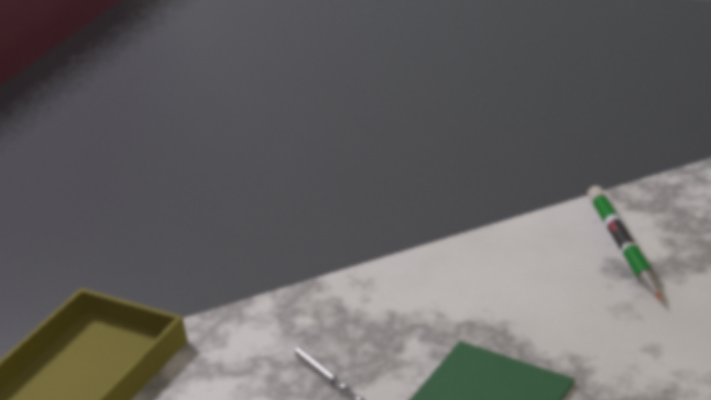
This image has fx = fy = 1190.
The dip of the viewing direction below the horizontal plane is 32 degrees.
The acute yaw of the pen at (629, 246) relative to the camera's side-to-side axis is 81 degrees.
